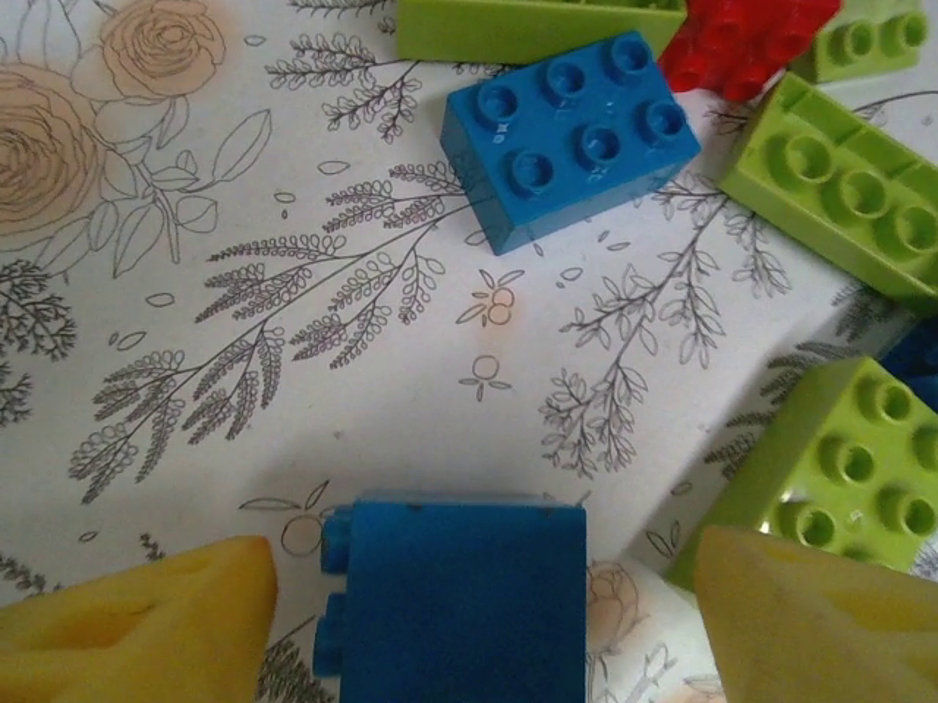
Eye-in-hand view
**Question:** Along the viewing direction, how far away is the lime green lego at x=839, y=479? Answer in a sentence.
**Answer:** Measured from the camera, the lime green lego at x=839, y=479 is 4.4 inches away.

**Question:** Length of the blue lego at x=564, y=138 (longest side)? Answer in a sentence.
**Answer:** The real-world length of the blue lego at x=564, y=138 comes to approximately 2.0 inches.

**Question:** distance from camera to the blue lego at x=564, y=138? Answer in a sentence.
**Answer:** In this image, the depth of the blue lego at x=564, y=138 is roughly 4.7 inches.

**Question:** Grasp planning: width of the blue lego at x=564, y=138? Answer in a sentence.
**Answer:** The blue lego at x=564, y=138 has a width of 1.3 inches.

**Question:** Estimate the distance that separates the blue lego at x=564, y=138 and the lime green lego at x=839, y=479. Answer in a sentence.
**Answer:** The distance of the blue lego at x=564, y=138 from the lime green lego at x=839, y=479 is about 3.5 inches.

